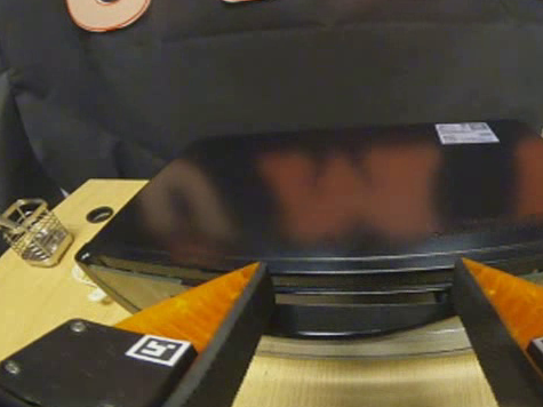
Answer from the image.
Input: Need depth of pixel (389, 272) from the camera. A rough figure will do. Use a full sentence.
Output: The camera's distance to pixel (389, 272) comes out to 179 millimeters.
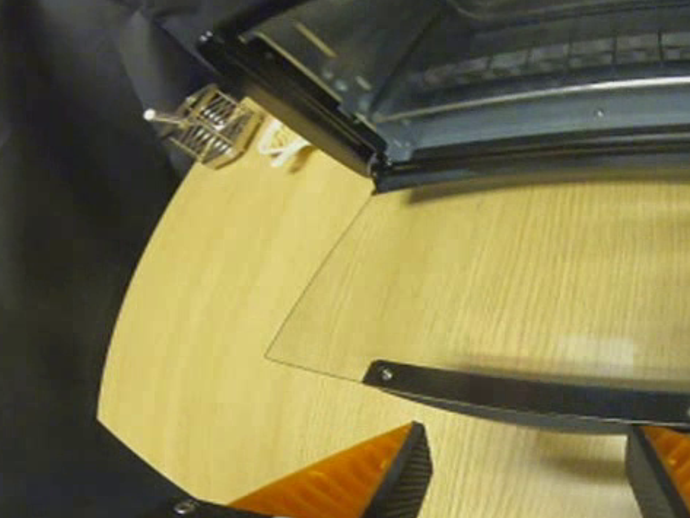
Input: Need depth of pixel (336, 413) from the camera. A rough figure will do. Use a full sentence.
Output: The camera's distance to pixel (336, 413) comes out to 322 millimeters.
